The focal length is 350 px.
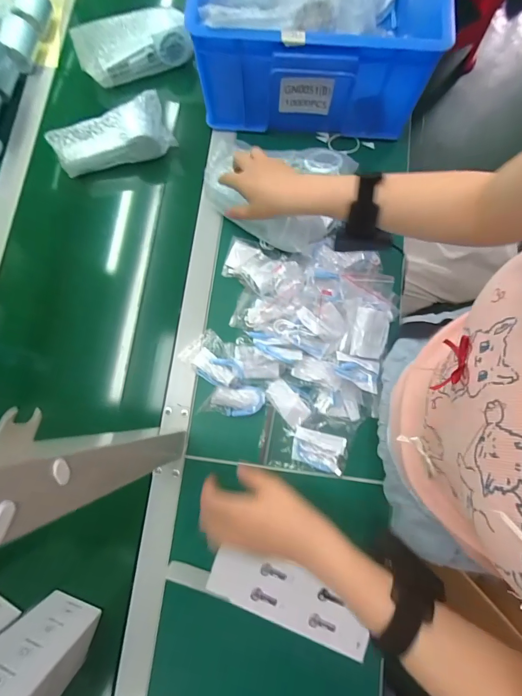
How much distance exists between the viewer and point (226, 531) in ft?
1.082

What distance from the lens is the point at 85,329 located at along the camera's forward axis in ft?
3.167

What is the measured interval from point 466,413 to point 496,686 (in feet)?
0.700

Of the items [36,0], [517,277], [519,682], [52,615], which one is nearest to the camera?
[517,277]

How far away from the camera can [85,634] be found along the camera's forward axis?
0.435 m

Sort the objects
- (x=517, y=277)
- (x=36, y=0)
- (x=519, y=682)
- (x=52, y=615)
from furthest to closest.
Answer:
(x=36, y=0) → (x=52, y=615) → (x=519, y=682) → (x=517, y=277)

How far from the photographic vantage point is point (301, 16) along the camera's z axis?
444mm

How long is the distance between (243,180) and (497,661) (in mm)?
518

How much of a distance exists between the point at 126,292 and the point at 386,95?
787 mm

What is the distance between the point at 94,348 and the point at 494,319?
0.981 m

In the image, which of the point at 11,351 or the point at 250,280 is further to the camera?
the point at 11,351

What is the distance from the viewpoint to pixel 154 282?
64.9cm

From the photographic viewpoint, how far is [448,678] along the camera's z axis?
265 millimetres

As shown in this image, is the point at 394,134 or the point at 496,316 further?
the point at 394,134

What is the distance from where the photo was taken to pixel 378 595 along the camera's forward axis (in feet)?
0.938

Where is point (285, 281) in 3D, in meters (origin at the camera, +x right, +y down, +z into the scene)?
(0.035, -0.098, 0.509)

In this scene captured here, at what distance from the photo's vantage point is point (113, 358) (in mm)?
1009

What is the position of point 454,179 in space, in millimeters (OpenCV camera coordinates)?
(197, -172, 355)

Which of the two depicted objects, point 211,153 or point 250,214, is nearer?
point 250,214

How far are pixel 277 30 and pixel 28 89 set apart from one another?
0.479 m

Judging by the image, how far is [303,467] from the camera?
49.9cm

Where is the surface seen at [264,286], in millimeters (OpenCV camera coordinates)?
(5, -91, 515)

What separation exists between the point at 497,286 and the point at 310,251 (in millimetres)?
343
